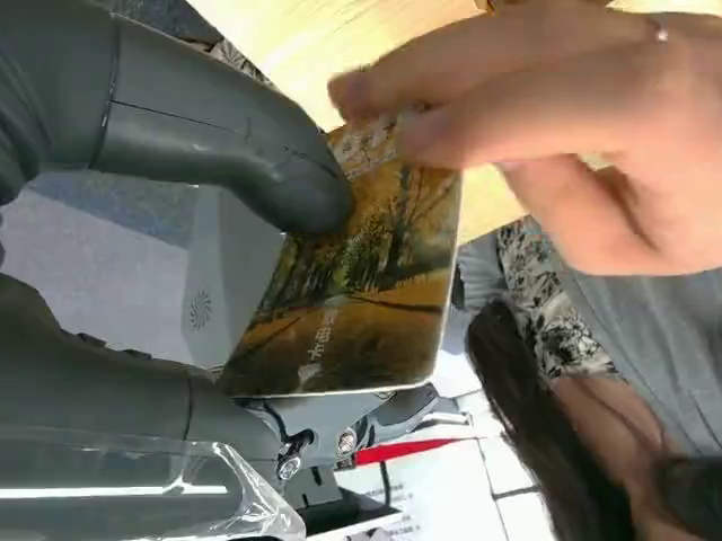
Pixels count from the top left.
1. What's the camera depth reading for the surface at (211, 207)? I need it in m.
1.15
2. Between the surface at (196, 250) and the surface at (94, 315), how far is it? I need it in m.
1.10
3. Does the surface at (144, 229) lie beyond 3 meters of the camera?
No
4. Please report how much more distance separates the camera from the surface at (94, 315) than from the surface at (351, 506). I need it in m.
0.96
